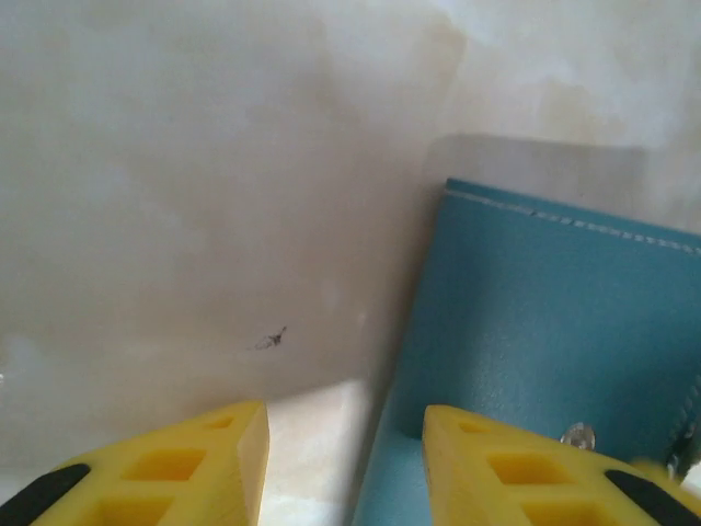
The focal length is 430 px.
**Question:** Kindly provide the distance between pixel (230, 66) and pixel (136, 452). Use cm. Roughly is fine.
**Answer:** 7 cm

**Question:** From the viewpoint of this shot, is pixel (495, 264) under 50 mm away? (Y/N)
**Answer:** N

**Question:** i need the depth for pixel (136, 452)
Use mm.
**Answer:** 69 mm

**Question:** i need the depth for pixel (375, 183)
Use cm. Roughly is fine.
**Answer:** 9 cm

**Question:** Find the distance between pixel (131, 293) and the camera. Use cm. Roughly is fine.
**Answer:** 8 cm

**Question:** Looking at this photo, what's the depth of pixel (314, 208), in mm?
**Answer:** 89 mm

